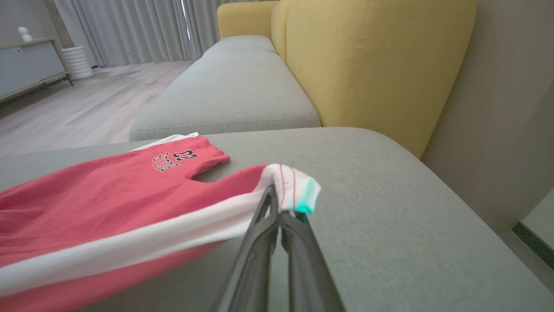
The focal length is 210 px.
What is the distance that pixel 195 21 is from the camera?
9.607 ft

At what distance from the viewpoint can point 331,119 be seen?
2.030 ft

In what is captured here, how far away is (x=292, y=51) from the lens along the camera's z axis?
1.141 meters

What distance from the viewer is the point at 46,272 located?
149 millimetres

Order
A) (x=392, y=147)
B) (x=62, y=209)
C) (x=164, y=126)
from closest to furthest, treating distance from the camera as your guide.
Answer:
1. (x=62, y=209)
2. (x=392, y=147)
3. (x=164, y=126)

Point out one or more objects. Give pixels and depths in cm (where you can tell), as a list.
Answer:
- mustard-yellow backrest [368, 64]: 48.7 cm
- leg hem [290, 184]

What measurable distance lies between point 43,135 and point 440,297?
2.077 meters

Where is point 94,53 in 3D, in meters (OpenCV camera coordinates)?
(-2.660, -1.745, 2.987)

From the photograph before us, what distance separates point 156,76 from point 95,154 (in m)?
2.568

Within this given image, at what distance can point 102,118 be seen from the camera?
1.522 metres

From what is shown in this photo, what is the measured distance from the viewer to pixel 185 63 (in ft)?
9.621

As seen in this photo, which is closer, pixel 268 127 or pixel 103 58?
pixel 268 127

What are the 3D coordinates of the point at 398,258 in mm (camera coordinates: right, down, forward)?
(125, 88, 217)

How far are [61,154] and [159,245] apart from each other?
16.05 inches

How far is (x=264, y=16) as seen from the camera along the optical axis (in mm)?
2249

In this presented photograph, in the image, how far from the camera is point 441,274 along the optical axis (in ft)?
0.676

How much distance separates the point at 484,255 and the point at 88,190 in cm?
47.1

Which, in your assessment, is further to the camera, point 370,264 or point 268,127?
point 268,127
